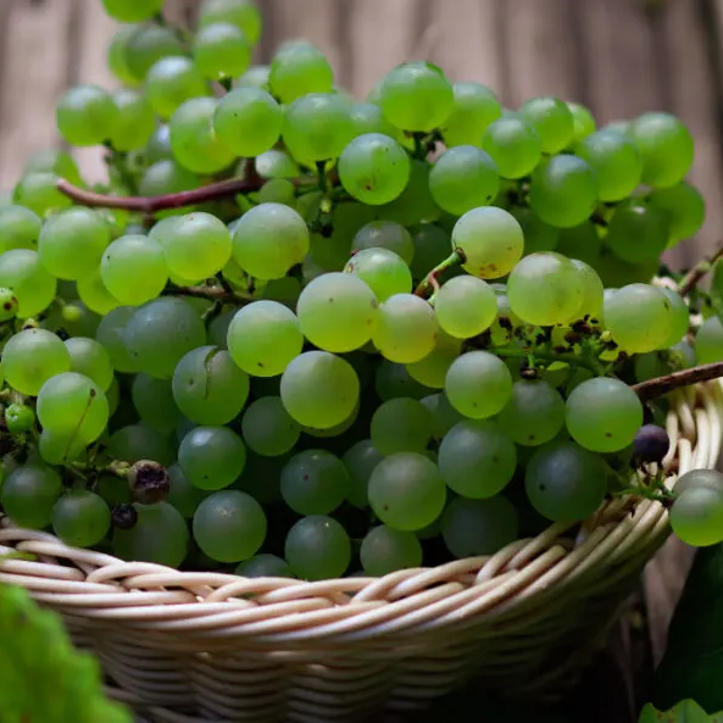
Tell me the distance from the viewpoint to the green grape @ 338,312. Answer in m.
0.380 m from the camera.
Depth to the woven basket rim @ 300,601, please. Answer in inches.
About 14.7 in from the camera.
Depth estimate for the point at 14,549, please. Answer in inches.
15.6 in, roughly.
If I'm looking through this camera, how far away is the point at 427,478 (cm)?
Roughly 38.7 cm from the viewpoint.
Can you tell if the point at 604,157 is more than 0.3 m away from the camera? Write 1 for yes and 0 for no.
1
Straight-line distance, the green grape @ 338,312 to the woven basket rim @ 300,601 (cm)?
The distance is about 5.6 cm.
